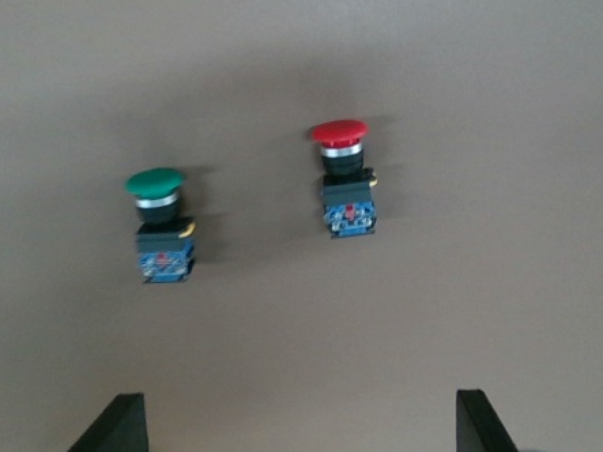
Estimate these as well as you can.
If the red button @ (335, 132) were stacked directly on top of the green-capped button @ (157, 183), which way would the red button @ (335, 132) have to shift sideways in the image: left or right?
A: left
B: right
A
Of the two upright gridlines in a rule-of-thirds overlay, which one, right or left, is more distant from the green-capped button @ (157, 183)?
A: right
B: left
A
